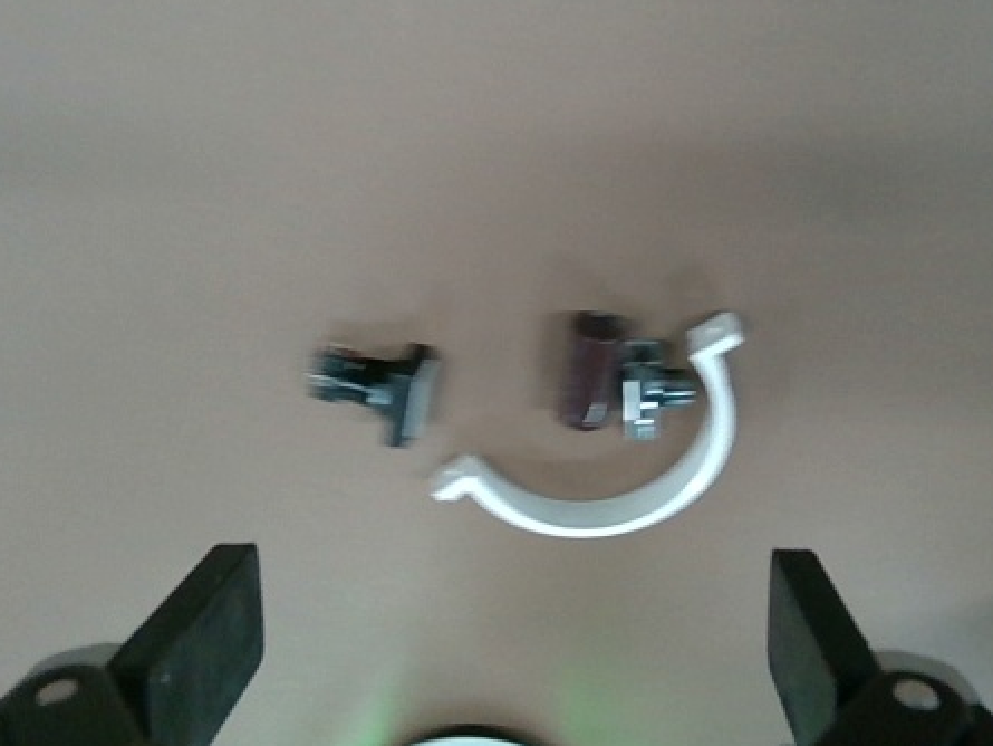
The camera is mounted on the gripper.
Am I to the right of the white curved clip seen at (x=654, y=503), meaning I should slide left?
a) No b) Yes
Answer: a) No
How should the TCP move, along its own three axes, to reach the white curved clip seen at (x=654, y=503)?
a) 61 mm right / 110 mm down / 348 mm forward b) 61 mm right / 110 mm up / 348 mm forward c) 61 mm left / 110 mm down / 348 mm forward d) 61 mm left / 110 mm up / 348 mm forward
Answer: a) 61 mm right / 110 mm down / 348 mm forward
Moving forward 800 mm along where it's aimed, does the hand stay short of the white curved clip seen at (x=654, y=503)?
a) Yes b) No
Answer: b) No
